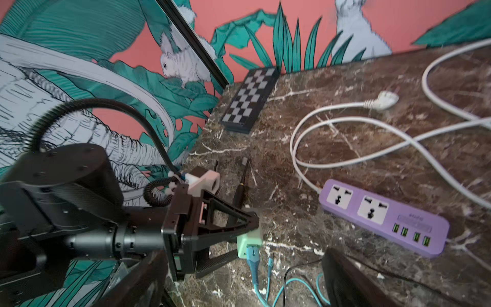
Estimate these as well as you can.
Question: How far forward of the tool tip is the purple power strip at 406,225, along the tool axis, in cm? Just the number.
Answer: 11.7

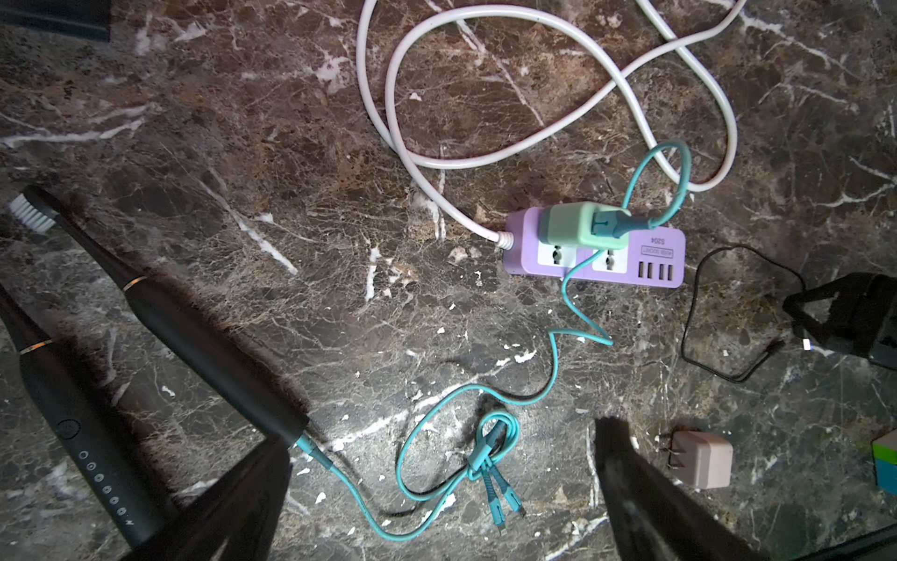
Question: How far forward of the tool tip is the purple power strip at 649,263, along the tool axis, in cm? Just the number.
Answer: 18.0

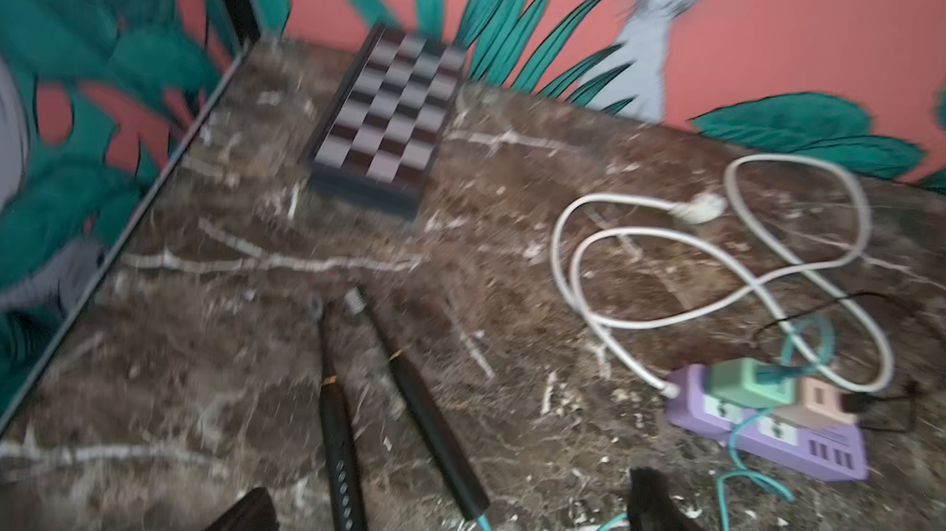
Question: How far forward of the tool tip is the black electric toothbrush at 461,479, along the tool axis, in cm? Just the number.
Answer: 13.0

